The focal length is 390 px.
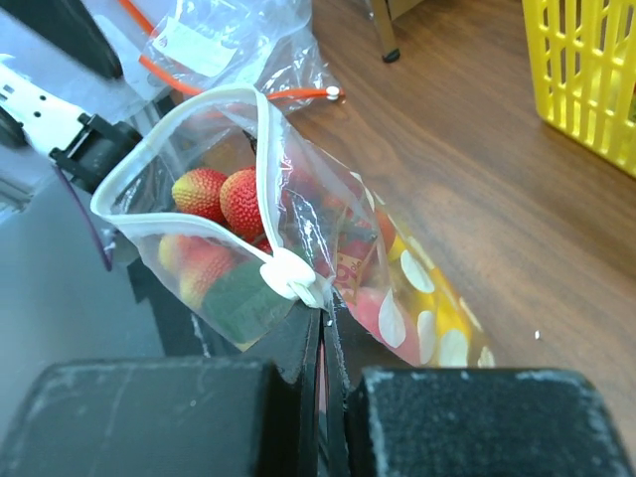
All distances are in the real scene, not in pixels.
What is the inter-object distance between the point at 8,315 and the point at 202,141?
1.804 ft

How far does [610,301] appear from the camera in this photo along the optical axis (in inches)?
11.54

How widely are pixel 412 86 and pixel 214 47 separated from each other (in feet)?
1.05

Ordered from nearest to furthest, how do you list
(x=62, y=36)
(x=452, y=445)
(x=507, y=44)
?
(x=452, y=445) < (x=62, y=36) < (x=507, y=44)

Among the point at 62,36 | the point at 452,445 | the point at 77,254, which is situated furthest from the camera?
the point at 77,254

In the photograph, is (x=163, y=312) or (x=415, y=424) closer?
(x=415, y=424)

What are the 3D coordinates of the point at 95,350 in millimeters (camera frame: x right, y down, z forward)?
(-282, 130, 475)

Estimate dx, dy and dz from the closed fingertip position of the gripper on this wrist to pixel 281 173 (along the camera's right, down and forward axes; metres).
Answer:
(-0.016, -0.046, 0.004)

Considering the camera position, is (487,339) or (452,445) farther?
(487,339)

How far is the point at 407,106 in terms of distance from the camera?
0.46 metres

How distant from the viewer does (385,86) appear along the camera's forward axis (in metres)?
0.48

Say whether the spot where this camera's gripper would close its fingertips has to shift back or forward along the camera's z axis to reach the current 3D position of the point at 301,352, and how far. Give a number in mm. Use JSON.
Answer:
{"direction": "back", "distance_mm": 67}

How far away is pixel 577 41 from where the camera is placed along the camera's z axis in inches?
10.37

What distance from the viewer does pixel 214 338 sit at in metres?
0.41

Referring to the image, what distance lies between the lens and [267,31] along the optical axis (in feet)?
1.83

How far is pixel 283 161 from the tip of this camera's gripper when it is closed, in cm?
5.4

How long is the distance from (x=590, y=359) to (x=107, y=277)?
54.7cm

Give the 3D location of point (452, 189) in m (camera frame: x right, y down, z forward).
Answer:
(0.126, -0.055, 0.387)

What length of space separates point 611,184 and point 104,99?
2.409 feet

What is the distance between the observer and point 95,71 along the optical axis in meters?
0.15

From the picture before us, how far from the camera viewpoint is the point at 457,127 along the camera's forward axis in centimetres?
41.6

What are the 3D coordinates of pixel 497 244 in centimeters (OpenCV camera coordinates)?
(15.2, 0.0, 34.6)

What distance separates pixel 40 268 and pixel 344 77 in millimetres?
541

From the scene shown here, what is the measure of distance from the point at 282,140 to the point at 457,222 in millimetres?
253

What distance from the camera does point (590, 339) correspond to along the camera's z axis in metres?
0.29

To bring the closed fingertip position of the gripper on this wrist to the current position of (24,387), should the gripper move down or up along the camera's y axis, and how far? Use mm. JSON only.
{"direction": "down", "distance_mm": 165}

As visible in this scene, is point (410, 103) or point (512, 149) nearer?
point (512, 149)
